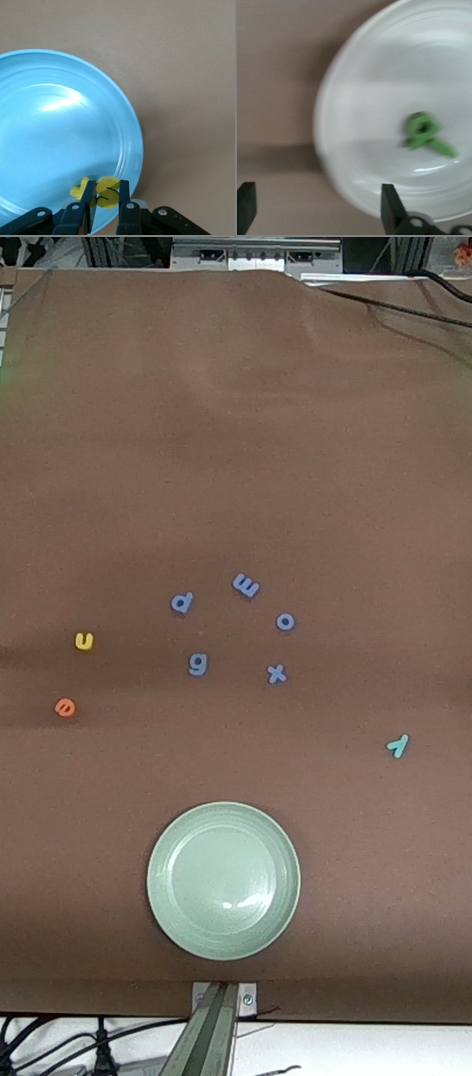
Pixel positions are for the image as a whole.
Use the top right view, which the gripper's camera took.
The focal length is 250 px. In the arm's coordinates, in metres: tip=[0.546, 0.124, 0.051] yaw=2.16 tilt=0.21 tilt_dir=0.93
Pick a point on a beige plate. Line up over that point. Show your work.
Beige plate: at (436, 63)
Going straight down, the gripper lands at: (318, 150)
Gap right in the picture: about 0.096 m
Gap up in the picture: about 0.075 m
Picture right, in the arm's axes = (cos(yaw), sin(yaw)) = (cos(2.16), sin(2.16)) = (-0.556, 0.831)
Picture up, in the arm's axes = (-sin(yaw), cos(yaw)) = (-0.831, -0.556)
Move = gap right * picture right + gap up * picture up = 0.096 * (-0.556, 0.831) + 0.075 * (-0.831, -0.556) = (-0.116, 0.038) m
New position = tip + move = (0.546, 0.124) + (-0.116, 0.038) = (0.430, 0.162) m
Distance to move = sqrt((-0.116)^2 + 0.038^2) = 0.122 m
Already lined up (within 0.02 m)? 0.122 >= 0.02, so no
